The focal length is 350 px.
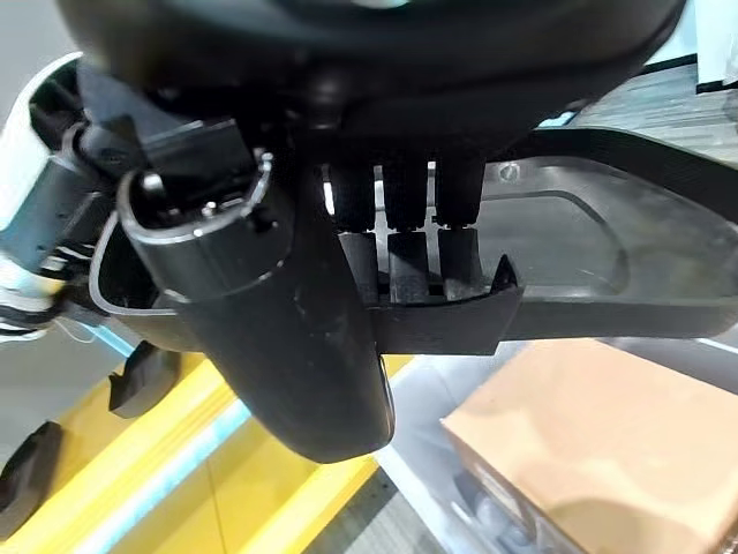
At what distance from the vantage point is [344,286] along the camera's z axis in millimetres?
66

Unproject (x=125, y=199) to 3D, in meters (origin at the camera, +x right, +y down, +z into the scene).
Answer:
(-0.037, -0.013, 0.053)

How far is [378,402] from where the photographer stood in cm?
8.1

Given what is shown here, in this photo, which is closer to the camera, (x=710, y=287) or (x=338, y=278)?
(x=338, y=278)

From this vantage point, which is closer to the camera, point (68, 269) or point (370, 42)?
point (370, 42)

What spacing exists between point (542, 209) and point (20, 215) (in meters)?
0.260

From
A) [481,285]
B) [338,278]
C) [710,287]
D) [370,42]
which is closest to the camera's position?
[370,42]

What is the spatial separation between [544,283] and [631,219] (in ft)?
0.214

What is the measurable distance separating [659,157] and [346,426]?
8.11 inches

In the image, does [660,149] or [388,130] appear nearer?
[388,130]

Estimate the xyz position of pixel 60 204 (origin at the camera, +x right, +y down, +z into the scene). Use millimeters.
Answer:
(-150, -41, 170)

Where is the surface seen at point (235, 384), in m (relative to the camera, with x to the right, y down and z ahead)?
(-0.025, 0.019, 0.067)

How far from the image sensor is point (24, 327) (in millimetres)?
230

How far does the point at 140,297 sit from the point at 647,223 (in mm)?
223

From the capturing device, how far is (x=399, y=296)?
0.094 m

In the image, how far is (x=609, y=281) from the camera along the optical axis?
5.50 inches

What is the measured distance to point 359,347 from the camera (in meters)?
0.070

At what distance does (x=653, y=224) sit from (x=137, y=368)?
0.852 m

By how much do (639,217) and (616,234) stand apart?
20mm

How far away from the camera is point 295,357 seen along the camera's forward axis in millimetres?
63

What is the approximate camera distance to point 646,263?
145 mm

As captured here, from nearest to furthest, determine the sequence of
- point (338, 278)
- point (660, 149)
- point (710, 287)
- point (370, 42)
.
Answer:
point (370, 42) < point (338, 278) < point (710, 287) < point (660, 149)

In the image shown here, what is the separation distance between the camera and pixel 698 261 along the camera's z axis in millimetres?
143
